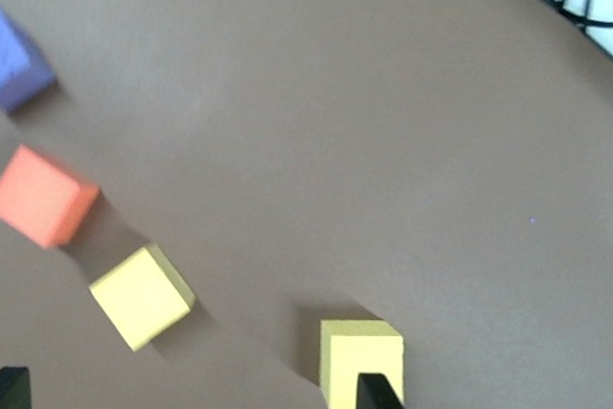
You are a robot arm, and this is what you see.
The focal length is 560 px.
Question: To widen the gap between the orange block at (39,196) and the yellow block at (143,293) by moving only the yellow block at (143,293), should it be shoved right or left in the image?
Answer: Right

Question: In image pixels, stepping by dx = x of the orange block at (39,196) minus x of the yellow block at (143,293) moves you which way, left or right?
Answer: Left

